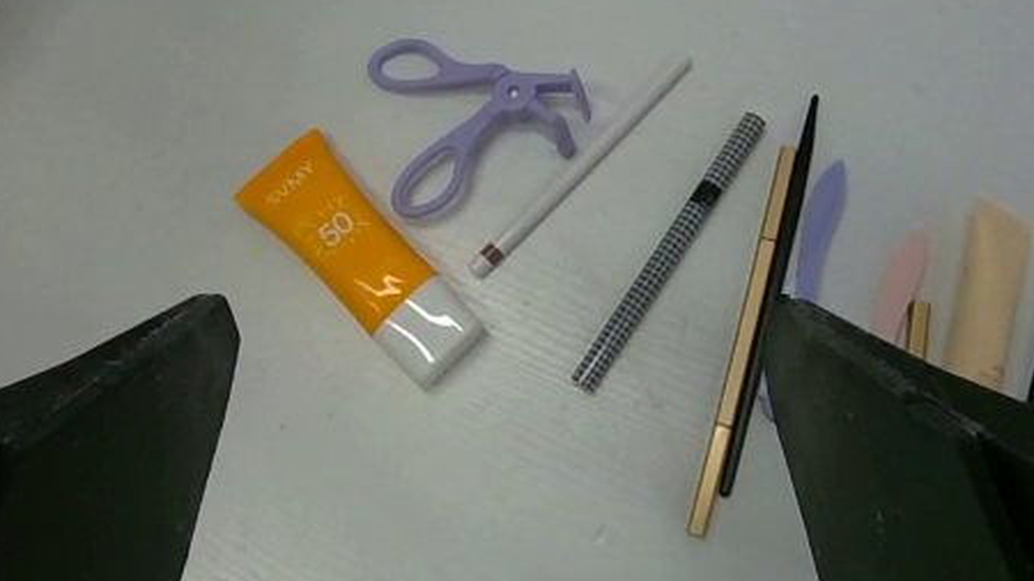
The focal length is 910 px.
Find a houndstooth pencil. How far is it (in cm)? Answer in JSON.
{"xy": [734, 157], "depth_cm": 35.9}
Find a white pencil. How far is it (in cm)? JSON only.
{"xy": [672, 72], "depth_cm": 37.7}
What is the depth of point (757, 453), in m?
0.33
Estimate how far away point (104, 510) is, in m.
0.10
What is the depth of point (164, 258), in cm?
38.5
